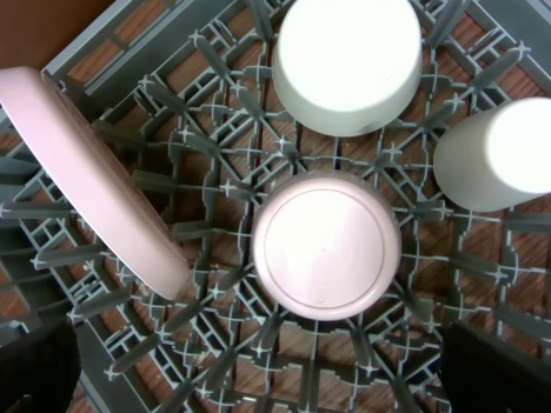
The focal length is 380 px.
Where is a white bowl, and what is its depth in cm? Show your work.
Pixel: (344, 54)
Edge pixels: (273, 63), (422, 63)
Span in pixels = 422 - 273 = 149 px
Actual span ≈ 10.4 cm
Depth = focal length * actual span / span in pixels = 380 * 10.4 / 149 = 26.5 cm
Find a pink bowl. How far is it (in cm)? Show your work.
Pixel: (327, 248)
Edge pixels: (326, 171), (326, 320)
Span in pixels = 320 - 171 = 149 px
Actual span ≈ 10.4 cm
Depth = focal length * actual span / span in pixels = 380 * 10.4 / 149 = 26.5 cm
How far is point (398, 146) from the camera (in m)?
0.334
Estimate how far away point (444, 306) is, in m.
0.331
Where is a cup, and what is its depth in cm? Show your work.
Pixel: (509, 154)
Edge pixels: (496, 107), (527, 200)
Span in pixels = sqrt((527 - 496)^2 + (200 - 107)^2) = 98 px
Actual span ≈ 6.0 cm
Depth = focal length * actual span / span in pixels = 380 * 6.0 / 98 = 23.3 cm
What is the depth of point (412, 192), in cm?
33.1
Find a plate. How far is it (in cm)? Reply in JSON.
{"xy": [87, 182], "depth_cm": 18.4}
